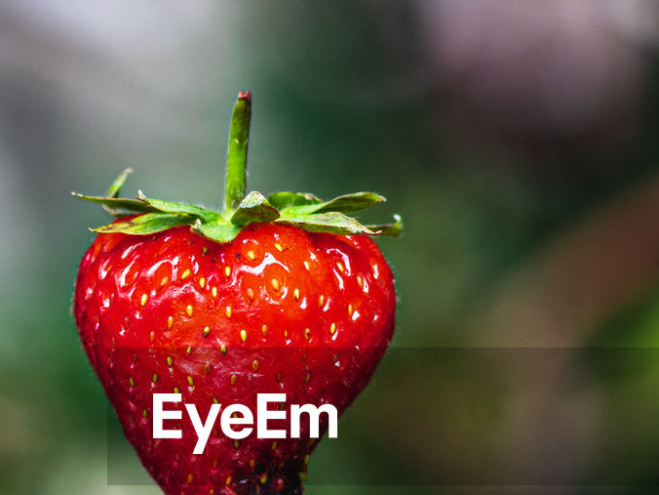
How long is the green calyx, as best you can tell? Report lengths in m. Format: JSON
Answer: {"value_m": 0.036}
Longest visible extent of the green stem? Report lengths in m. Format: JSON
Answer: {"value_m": 0.014}
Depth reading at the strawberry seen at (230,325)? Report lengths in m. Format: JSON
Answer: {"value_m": 0.180}
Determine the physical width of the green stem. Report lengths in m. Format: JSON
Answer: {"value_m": 0.002}
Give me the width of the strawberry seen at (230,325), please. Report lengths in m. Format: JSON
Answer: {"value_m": 0.033}
